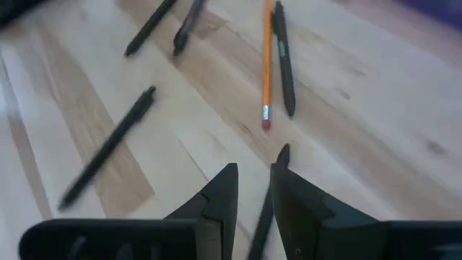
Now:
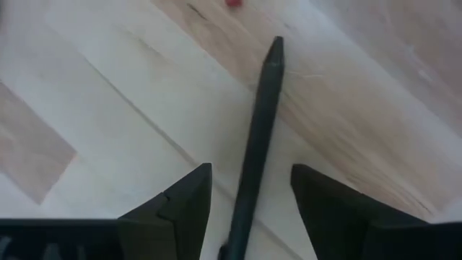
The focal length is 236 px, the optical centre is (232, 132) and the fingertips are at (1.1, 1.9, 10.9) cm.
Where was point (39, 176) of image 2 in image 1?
[122, 206]
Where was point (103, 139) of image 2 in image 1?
[175, 187]
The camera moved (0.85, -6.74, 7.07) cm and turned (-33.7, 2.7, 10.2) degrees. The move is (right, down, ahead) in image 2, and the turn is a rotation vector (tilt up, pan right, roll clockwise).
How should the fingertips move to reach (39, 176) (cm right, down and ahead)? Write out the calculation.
Same point in image 1: (122, 206)
Lens distortion: small
Corrected for the turn = (122, 206) rotated by (33.7, -2.7, -10.2) degrees = (114, 83)
Parallax in y = 83 - 176 = -93 px
Pixels from centre = 83 - 132 = -49 px
Depth = (focal length * move down - pixels from centre * move ahead) / parallax = (236 * (-6.74) - (-49) * 7.07) / (-93) = (-1590.64 - (-346.43)) / (-93) = -1244.21 / (-93) = 13.4 cm
Right of the camera = (x - centre x) * depth / focal length = (39 - 232) * 13.4 / 236 = -11.0 cm
Down from the camera = (y - centre y) * depth / focal length = (176 - 132) * 13.4 / 236 = 2.5 cm
From the fingertips = (right, down, depth) - fingertips = (-11.0, 2.5, 13.4) - (1.1, 1.9, 10.9) = (-12.1, 0.6, 2.5) cm
Would the fingertips close on that exact spot? no
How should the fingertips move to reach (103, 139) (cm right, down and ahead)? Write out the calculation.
Same point in image 1: (175, 187)
Lens distortion: small
Corrected for the turn = (175, 187) rotated by (33.7, -2.7, -10.2) degrees = (159, 55)
Parallax in y = 55 - 139 = -84 px
Pixels from centre = 55 - 132 = -77 px
Depth = (focal length * move down - pixels from centre * move ahead) / parallax = (236 * (-6.74) - (-77) * 7.07) / (-84) = (-1590.64 - (-544.39)) / (-84) = -1046.25 / (-84) = 12.5 cm
Right of the camera = (x - centre x) * depth / focal length = (103 - 232) * 12.5 / 236 = -6.8 cm
Down from the camera = (y - centre y) * depth / focal length = (139 - 132) * 12.5 / 236 = 0.4 cm
From the fingertips = (right, down, depth) - fingertips = (-6.8, 0.4, 12.5) - (1.1, 1.9, 10.9) = (-7.9, -1.5, 1.6) cm
Would the fingertips close on that exact spot? no
